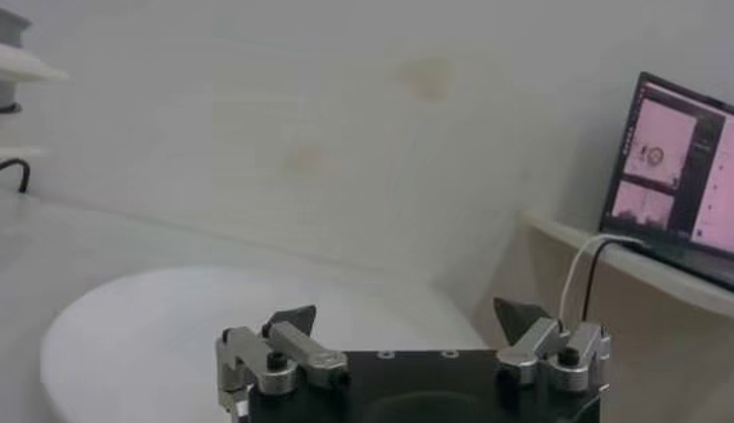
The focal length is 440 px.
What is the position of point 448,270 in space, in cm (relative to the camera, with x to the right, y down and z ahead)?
(14.3, 10.2, 76.5)

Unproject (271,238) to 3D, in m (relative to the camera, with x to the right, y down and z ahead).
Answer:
(-0.149, 0.042, 0.703)

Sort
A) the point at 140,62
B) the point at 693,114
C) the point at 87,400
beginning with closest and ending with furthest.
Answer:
the point at 87,400
the point at 140,62
the point at 693,114

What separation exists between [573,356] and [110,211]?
677 millimetres

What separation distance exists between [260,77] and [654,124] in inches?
24.49

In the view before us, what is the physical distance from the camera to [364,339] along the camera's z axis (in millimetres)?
465

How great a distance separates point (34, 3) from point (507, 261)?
0.806m

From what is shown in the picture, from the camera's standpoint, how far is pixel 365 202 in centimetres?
71.8

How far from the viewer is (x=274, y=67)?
654 millimetres

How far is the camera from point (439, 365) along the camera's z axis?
157 millimetres

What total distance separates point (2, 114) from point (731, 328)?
1.191 m

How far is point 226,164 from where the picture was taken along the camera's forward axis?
67.1 cm

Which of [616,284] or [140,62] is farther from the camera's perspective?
[616,284]

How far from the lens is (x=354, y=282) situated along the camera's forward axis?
0.662m

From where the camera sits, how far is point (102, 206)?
0.654 m

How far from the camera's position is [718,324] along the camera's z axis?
2.801 ft

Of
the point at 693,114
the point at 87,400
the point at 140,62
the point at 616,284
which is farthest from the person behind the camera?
the point at 616,284

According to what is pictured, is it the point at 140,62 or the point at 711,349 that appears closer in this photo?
the point at 140,62

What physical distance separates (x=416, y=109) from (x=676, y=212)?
470 millimetres

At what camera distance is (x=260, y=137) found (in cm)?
67.1

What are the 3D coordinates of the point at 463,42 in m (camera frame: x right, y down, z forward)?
(0.153, -0.268, 0.690)

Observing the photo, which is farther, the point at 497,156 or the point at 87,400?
the point at 497,156

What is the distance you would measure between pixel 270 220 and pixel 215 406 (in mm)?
411
